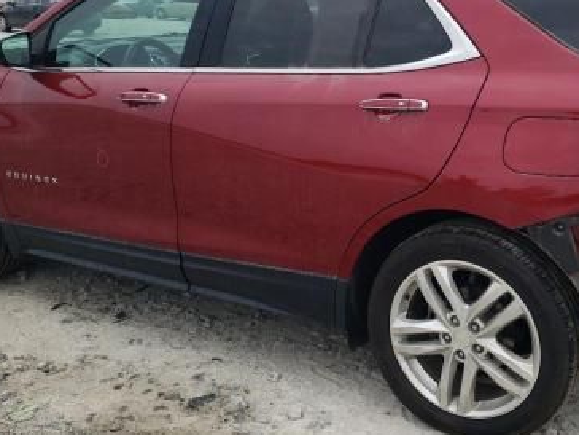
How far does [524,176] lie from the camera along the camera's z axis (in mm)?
2554

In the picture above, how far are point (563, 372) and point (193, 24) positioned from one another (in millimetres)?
2023

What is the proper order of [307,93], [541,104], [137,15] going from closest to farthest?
1. [541,104]
2. [307,93]
3. [137,15]

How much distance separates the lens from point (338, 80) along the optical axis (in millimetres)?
2968

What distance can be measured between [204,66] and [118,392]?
53.3 inches

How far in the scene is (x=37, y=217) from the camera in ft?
13.3

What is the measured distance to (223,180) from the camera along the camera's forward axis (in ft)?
10.7

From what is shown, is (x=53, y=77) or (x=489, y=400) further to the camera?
(x=53, y=77)

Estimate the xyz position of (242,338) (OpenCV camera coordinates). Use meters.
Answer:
(-0.21, 0.55, 3.83)

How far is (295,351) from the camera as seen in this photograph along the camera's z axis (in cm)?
369

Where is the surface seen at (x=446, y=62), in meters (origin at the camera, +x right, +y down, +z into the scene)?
(0.54, -0.53, 2.77)

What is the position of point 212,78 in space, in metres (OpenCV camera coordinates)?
(-0.31, -0.56, 3.31)

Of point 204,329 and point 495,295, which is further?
point 204,329

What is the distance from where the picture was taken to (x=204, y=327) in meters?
3.96

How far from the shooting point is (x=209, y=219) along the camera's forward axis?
338 centimetres

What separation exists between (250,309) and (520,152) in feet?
6.40

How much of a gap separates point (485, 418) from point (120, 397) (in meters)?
1.43

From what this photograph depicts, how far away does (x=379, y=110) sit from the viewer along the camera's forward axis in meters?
2.84

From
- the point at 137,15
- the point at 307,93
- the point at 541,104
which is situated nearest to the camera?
the point at 541,104

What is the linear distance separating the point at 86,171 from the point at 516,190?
2005 mm

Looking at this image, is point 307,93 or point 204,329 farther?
point 204,329

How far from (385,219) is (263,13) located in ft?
3.32

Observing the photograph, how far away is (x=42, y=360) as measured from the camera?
3.67m
